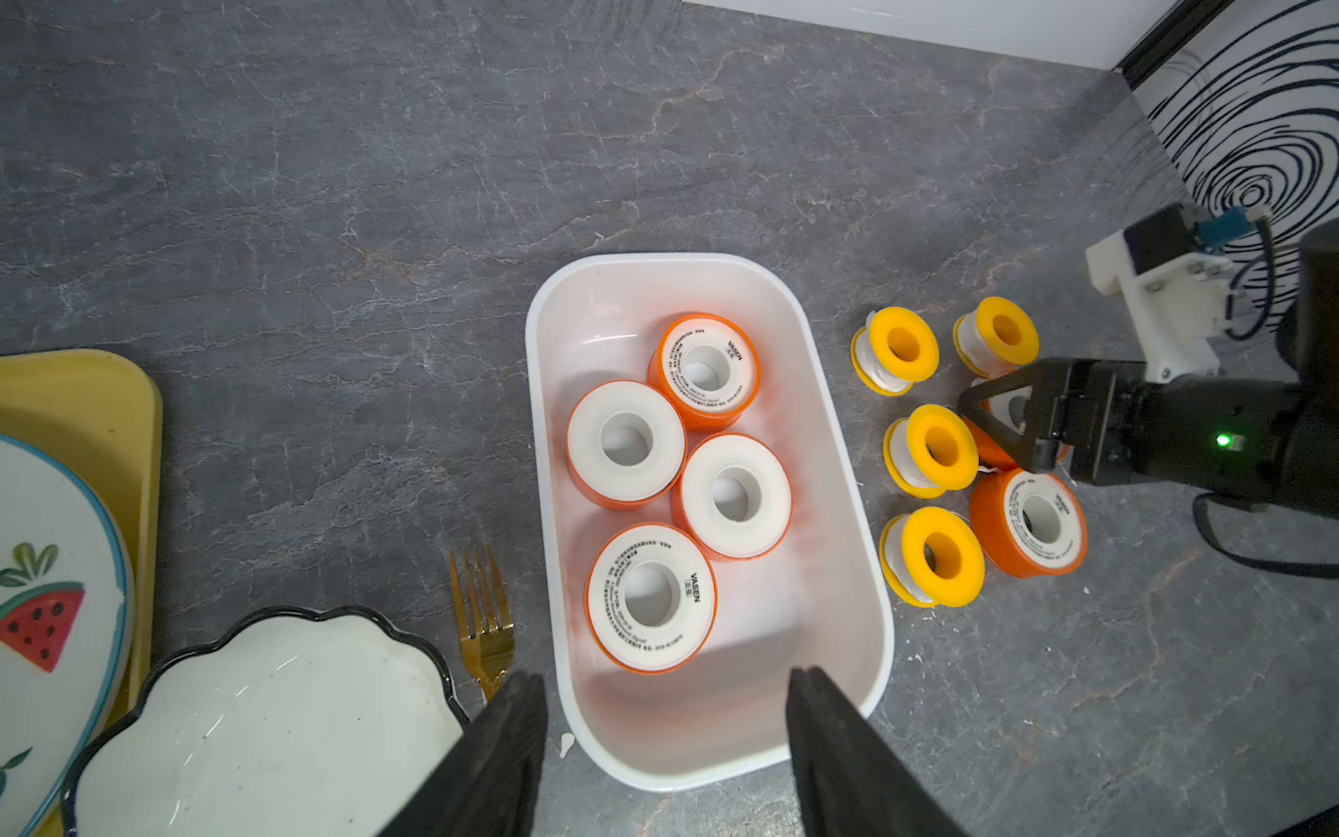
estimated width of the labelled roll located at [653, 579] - 7.0 cm
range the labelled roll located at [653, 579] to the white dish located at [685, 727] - 6.9 cm
